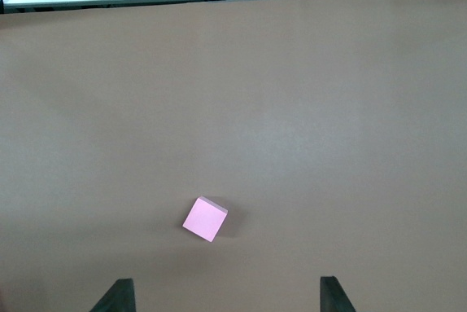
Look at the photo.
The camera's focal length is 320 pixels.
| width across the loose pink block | 0.065 m |
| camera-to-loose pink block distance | 0.581 m |
